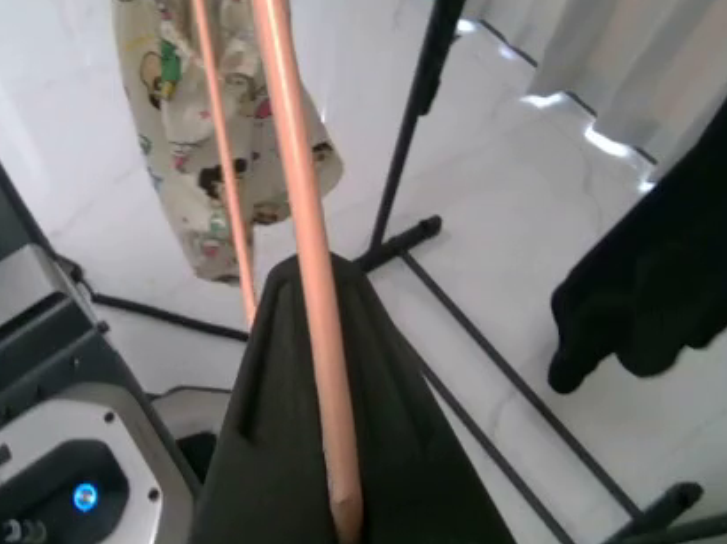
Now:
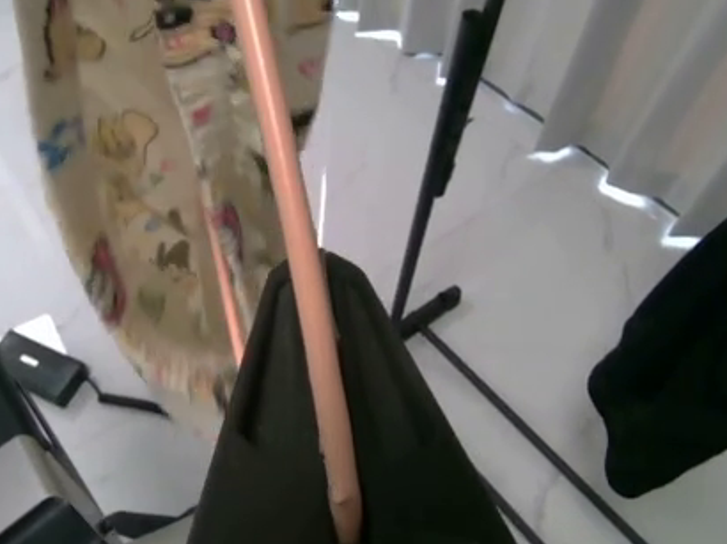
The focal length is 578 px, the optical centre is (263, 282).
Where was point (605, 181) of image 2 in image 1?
[591, 129]
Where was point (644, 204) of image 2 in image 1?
[626, 154]
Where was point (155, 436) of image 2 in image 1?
[149, 333]
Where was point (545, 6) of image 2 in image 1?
out of view
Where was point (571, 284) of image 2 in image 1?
[547, 222]
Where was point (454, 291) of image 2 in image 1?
[436, 220]
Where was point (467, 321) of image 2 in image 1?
[445, 249]
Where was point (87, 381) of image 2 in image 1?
[81, 282]
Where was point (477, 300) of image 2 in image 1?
[456, 231]
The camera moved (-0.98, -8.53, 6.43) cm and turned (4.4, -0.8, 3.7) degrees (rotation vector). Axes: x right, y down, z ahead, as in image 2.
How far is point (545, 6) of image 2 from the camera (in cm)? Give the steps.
Match in image 1: out of view, so can't triangulate
Estimated depth ≈ 134.8 cm
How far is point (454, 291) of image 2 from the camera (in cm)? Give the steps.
Match in image 1: (436, 220)
Lens distortion: small
With the camera's turn undone = (436, 220) rotated by (-4.4, 0.8, -3.7) degrees = (441, 253)
Shift in y = 253 - 291 = -38 px
Pixels from centre = 253 - 282 = -29 px
Depth = (focal length · move down - pixels from centre · move ahead) / shift = (578 · (-8.53) - (-29) · 6.43) / (-38) = (-4930.34 - (-186.47)) / (-38) = -4743.87 / (-38) = 124.8 cm
